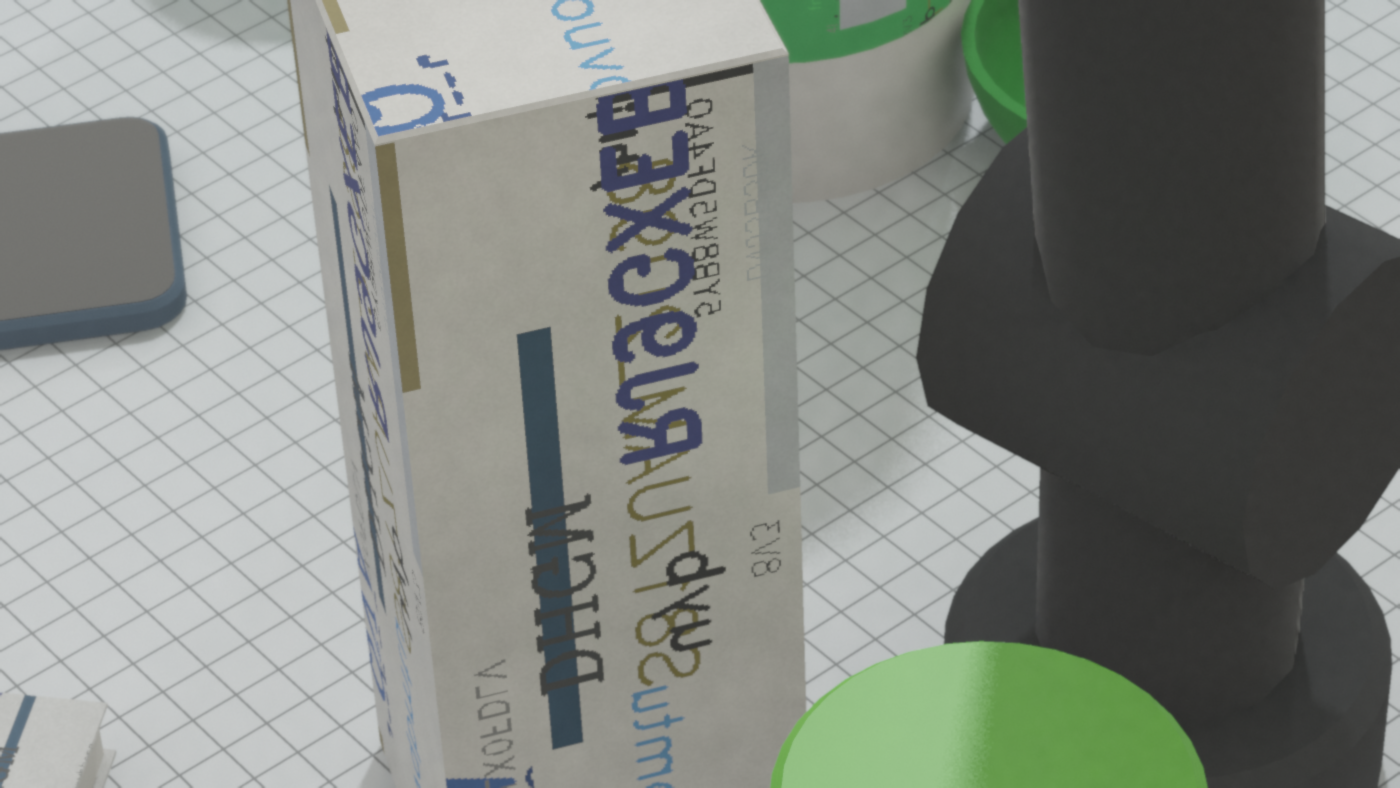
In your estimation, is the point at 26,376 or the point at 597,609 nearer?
the point at 597,609

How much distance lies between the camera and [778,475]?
727 millimetres

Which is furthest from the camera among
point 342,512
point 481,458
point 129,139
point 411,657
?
point 129,139

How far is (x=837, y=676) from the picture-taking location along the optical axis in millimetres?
850

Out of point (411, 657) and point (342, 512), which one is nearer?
point (411, 657)

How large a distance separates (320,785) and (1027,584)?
145 mm

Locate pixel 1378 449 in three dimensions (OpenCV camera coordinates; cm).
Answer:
(12.1, 1.0, 75.7)

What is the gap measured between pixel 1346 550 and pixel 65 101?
327mm

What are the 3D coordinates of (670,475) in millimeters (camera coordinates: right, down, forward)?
(-5, 14, 719)

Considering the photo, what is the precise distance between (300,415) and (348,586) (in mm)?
55

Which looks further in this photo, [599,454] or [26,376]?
[26,376]

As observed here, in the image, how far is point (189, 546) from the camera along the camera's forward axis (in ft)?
2.902

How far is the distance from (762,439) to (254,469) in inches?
8.27

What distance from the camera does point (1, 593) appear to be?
876mm

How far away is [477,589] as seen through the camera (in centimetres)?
72.3

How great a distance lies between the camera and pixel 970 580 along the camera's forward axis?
0.821 m

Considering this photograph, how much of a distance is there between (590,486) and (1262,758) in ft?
0.488

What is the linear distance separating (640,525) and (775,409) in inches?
1.24

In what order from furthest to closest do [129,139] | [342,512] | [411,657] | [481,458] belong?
[129,139]
[342,512]
[411,657]
[481,458]

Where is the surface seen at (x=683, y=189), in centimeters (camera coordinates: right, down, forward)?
(-0.3, -3.3, 67.9)

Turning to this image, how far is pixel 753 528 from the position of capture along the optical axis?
0.733m

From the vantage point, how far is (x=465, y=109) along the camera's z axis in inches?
25.93

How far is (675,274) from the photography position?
690mm
